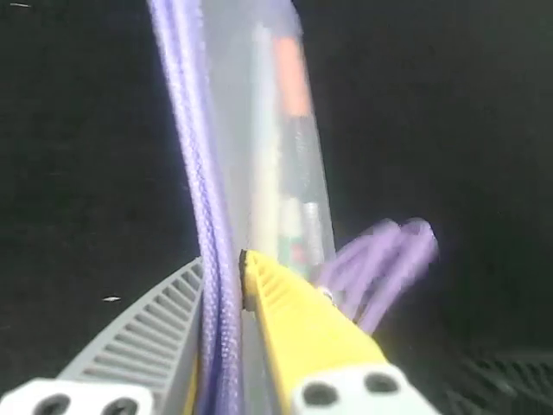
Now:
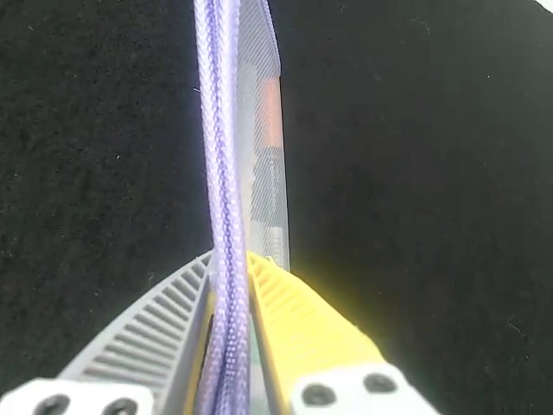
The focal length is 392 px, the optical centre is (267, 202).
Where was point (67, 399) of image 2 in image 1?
on the gripper
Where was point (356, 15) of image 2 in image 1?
out of view
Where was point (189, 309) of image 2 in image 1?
on the gripper
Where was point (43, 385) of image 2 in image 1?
on the gripper
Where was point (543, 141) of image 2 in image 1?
out of view
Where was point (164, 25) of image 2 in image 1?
out of view
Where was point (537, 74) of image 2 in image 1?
out of view
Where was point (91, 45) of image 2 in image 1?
out of view
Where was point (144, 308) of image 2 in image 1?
on the gripper
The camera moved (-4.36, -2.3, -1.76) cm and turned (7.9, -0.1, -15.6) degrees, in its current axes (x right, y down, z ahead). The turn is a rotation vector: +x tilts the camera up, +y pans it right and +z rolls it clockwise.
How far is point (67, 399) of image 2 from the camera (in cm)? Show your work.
Match in image 1: it moves with the camera, so can't triangulate
Estimated depth ≈ 7.0 cm
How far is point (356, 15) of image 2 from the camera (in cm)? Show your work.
Match in image 1: out of view, so can't triangulate
Estimated depth ≈ 28.5 cm
